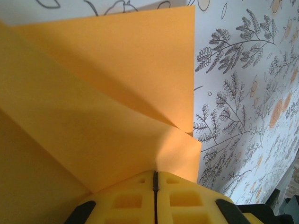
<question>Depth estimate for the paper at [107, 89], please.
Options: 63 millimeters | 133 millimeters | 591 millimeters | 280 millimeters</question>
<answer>63 millimeters</answer>
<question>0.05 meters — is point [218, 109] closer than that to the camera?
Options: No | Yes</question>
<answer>No</answer>
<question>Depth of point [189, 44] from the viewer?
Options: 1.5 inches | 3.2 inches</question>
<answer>3.2 inches</answer>
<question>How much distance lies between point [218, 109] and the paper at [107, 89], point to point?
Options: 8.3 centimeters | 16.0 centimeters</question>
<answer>8.3 centimeters</answer>
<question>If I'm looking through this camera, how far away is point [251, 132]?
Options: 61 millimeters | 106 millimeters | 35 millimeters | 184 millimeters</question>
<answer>184 millimeters</answer>
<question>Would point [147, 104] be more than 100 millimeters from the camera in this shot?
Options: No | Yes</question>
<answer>No</answer>
